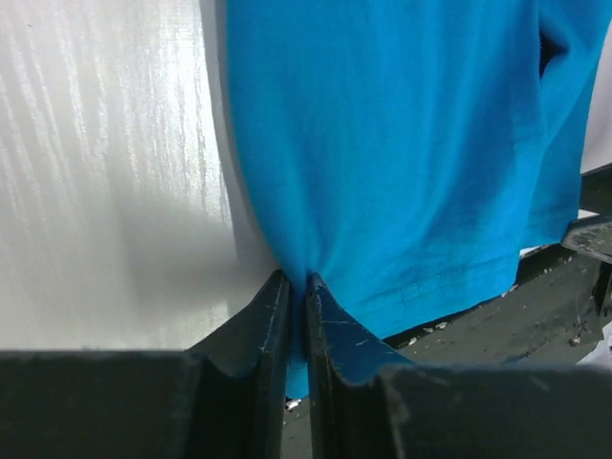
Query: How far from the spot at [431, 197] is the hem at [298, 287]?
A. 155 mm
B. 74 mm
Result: B. 74 mm
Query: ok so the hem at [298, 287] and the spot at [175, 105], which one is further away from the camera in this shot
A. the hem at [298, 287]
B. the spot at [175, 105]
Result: A. the hem at [298, 287]
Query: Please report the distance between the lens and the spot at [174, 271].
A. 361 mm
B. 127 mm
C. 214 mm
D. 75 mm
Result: B. 127 mm
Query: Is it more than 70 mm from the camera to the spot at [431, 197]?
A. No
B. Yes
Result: B. Yes
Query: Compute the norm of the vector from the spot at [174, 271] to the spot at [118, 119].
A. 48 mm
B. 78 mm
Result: A. 48 mm
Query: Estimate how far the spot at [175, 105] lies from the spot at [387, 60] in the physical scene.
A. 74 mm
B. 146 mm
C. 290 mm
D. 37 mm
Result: A. 74 mm
